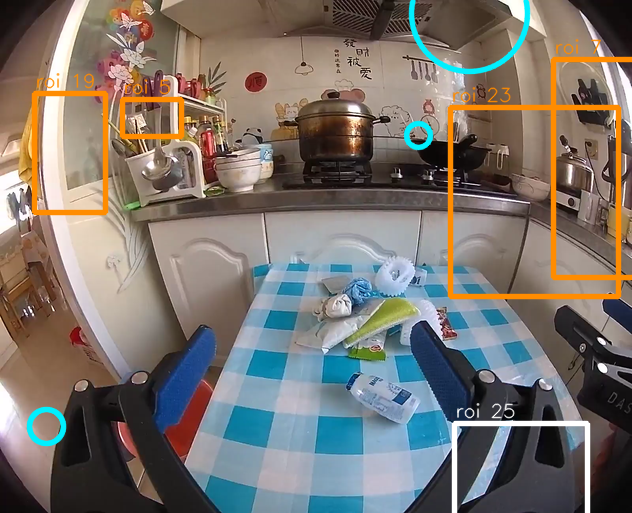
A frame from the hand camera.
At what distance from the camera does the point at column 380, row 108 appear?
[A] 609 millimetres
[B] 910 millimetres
[B] 910 millimetres
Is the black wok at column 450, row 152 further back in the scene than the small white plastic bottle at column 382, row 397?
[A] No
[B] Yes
[B] Yes
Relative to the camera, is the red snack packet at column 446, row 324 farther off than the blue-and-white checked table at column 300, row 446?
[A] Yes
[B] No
[A] Yes
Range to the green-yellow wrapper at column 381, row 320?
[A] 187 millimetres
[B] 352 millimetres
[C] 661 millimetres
[B] 352 millimetres
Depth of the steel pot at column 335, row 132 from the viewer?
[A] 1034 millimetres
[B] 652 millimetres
[B] 652 millimetres
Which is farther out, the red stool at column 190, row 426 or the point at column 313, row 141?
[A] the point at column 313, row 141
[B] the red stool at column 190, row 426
[A] the point at column 313, row 141
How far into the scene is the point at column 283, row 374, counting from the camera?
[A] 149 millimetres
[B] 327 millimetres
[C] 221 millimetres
[B] 327 millimetres
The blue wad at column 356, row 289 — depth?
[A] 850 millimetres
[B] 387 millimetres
[B] 387 millimetres
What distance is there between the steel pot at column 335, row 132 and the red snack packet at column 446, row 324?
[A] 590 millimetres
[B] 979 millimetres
[A] 590 millimetres
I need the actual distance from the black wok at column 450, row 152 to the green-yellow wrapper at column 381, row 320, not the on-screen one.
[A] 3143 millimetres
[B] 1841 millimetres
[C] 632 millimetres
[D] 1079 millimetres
[C] 632 millimetres
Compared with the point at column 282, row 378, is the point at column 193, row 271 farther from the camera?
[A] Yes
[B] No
[A] Yes
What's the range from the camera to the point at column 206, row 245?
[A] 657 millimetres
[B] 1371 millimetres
[A] 657 millimetres
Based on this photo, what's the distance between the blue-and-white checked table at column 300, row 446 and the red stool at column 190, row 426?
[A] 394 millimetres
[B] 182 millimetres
[A] 394 millimetres
